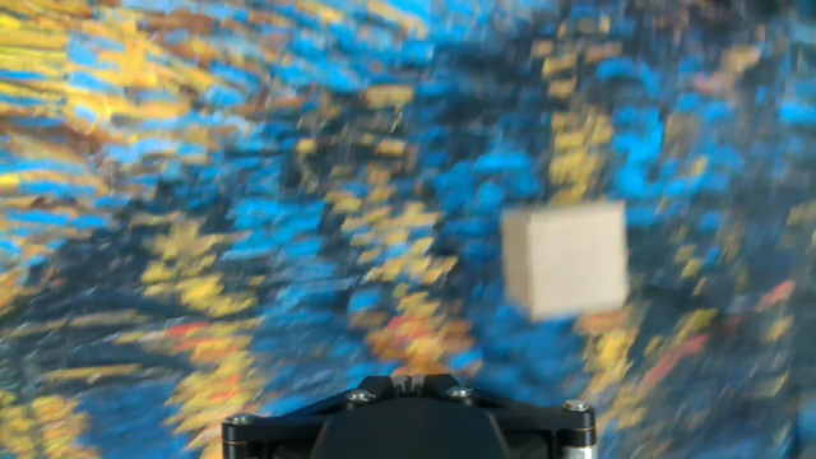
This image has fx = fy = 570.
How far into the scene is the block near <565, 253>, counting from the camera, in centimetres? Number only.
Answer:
34.6
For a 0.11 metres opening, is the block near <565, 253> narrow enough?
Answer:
Yes.
